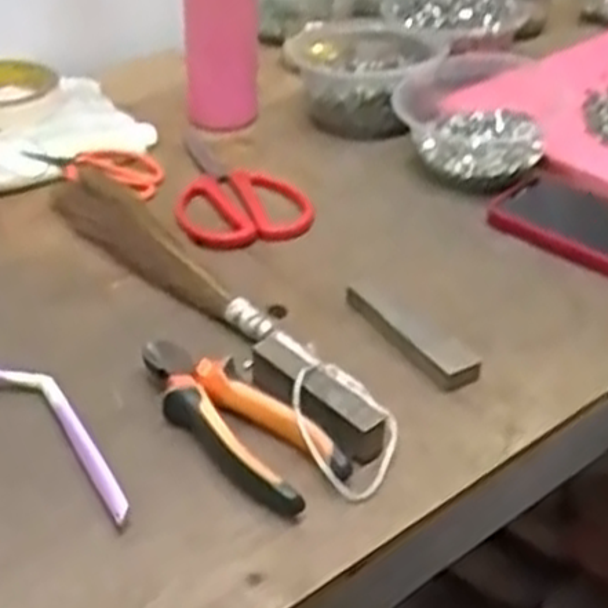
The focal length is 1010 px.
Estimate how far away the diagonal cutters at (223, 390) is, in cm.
58.0
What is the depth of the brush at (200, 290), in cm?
66.9
